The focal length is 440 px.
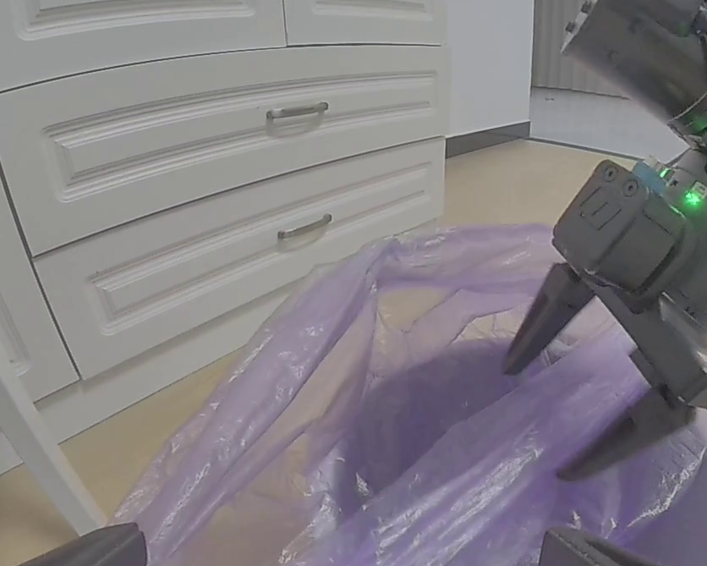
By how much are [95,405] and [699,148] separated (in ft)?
2.219

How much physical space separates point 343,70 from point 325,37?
2.38 inches

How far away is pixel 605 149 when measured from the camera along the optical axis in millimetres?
2116

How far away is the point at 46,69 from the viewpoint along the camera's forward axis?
381mm

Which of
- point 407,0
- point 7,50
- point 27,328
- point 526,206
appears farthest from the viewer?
point 526,206

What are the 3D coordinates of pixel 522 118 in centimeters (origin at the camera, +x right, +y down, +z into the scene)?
(93.3, -91.7, 228.7)

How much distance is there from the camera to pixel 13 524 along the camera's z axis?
39.5cm

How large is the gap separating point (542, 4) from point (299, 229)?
6716 millimetres

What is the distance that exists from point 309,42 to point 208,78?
0.587 ft

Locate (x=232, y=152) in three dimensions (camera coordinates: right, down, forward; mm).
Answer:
(-163, -179, 576)

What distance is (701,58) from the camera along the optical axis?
4.63 inches

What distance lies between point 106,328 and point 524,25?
2398 millimetres

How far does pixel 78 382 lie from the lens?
20.21 inches

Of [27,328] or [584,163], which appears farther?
[584,163]

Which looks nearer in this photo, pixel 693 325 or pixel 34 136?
pixel 693 325

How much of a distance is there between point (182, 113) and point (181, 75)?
0.154 feet

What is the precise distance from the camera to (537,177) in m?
1.609

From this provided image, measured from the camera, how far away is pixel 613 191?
0.139 m

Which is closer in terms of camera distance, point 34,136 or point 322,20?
point 34,136

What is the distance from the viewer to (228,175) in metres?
0.581

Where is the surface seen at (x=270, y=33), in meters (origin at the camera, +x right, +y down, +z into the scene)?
(-0.112, -0.347, 0.558)

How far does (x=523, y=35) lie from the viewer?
2.056 meters

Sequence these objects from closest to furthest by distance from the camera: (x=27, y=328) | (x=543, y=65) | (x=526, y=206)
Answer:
(x=27, y=328) → (x=526, y=206) → (x=543, y=65)
